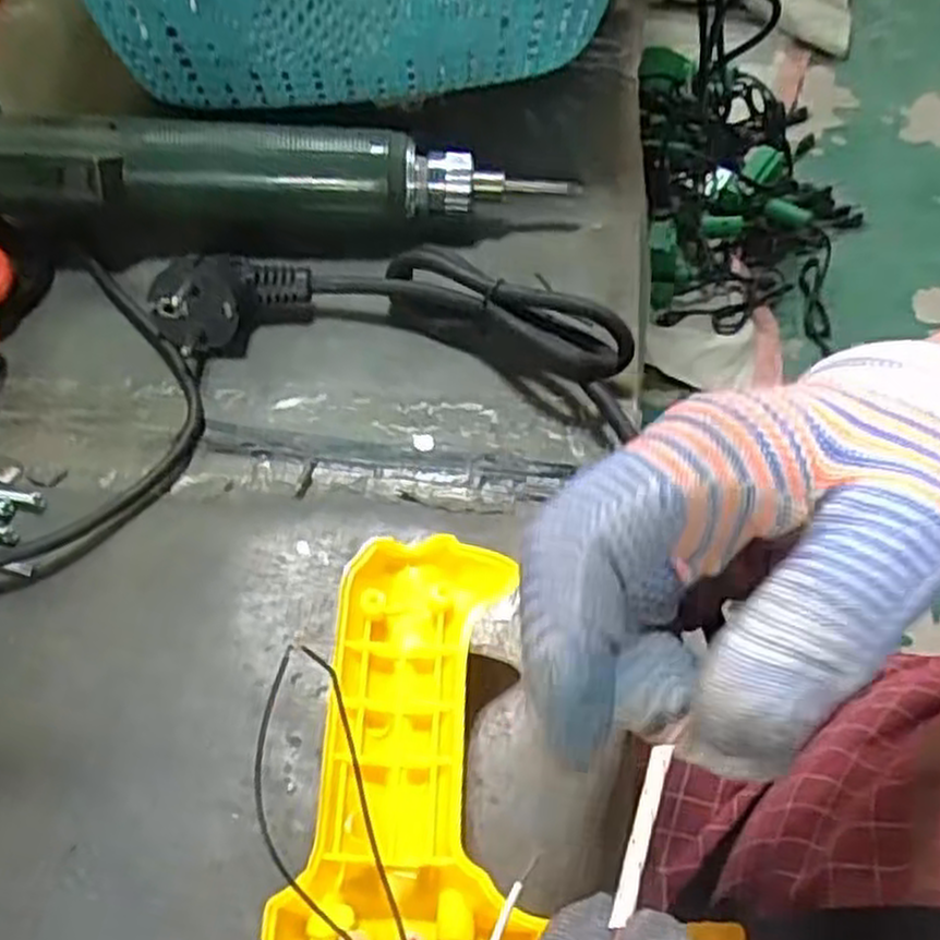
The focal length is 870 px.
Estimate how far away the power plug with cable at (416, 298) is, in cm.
34.4
